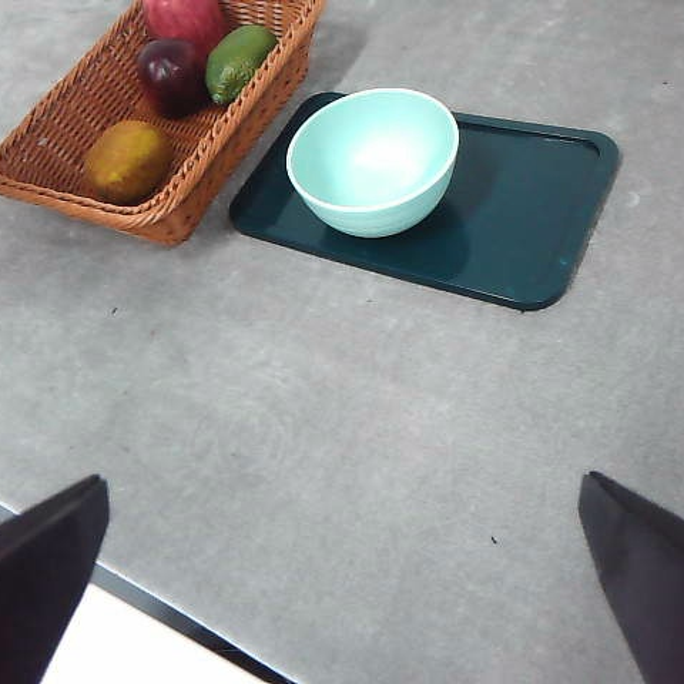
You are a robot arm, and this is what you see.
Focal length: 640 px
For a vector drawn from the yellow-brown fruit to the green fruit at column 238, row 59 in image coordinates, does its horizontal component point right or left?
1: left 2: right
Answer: 2: right
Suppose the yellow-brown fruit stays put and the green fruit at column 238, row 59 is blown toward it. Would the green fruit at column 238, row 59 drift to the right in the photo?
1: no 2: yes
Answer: 1: no
